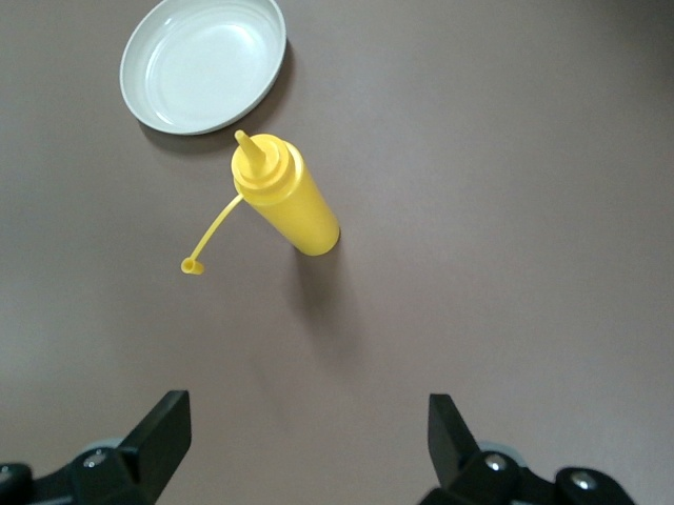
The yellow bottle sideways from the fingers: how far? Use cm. left by 2.9
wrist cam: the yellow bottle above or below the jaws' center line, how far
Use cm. up by 9.5
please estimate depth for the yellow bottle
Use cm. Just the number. 24.5
